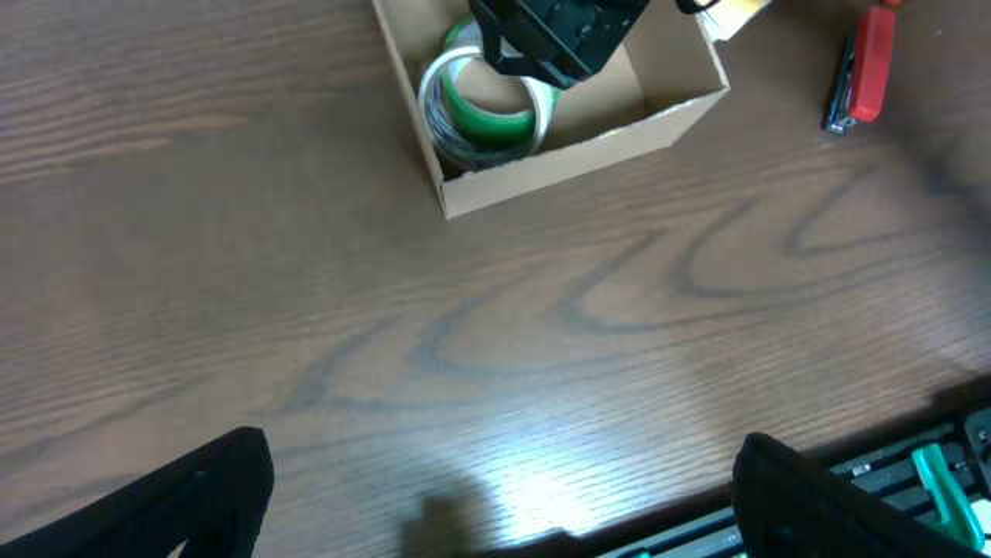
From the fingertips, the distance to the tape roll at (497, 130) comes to 311 millimeters.
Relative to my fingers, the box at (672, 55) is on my right.
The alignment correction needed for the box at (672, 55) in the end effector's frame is 124 millimeters right and 59 millimeters up.
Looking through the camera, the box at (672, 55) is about 358 millimeters away.
